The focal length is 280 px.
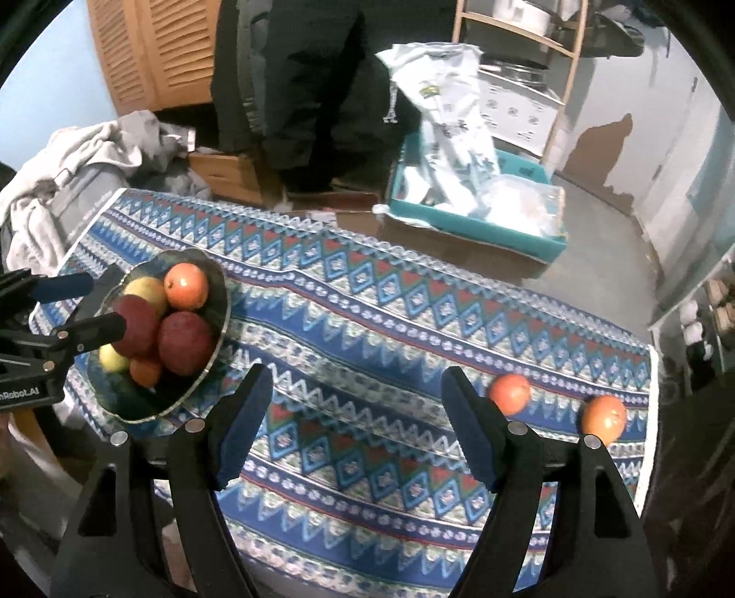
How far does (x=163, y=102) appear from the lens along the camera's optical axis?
60.6 cm

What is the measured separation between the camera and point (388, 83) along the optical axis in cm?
41.0

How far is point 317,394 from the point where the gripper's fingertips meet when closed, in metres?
0.16

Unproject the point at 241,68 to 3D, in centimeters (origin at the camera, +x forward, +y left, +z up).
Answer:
(41.0, 23.6, 47.4)

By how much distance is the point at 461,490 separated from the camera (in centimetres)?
23.0

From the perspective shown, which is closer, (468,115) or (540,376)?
(540,376)

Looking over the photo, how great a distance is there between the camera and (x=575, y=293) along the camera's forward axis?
777 millimetres

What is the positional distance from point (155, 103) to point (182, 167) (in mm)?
278

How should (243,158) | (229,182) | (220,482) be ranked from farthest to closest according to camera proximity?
1. (229,182)
2. (243,158)
3. (220,482)

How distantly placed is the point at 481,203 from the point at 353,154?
318 millimetres

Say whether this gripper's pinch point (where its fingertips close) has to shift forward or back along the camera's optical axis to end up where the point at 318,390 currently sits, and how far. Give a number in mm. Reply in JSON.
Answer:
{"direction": "forward", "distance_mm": 148}

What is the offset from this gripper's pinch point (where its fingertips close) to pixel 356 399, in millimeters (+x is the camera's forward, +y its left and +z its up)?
(150, 0, -68)

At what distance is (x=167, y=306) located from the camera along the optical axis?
0.31 metres

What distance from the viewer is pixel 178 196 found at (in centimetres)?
43.4

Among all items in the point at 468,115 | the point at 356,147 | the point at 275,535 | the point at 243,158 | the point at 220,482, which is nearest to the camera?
the point at 220,482

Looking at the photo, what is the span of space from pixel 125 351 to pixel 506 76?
911 millimetres

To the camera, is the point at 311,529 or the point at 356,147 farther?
the point at 356,147

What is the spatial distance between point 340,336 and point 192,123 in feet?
3.35

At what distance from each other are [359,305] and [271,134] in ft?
1.37

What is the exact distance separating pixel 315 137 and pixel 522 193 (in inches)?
17.05

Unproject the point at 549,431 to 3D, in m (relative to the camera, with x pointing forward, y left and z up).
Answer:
(0.255, -0.235, -0.162)

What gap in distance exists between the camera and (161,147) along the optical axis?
632 mm

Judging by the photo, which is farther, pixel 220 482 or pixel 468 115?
pixel 468 115

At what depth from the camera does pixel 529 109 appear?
44.9 centimetres

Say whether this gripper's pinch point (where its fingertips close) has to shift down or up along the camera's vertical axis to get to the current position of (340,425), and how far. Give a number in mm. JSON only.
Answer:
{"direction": "down", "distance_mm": 91}

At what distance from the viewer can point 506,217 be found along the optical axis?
45.2 cm

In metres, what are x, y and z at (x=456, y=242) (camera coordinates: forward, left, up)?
(0.484, -0.183, 0.100)
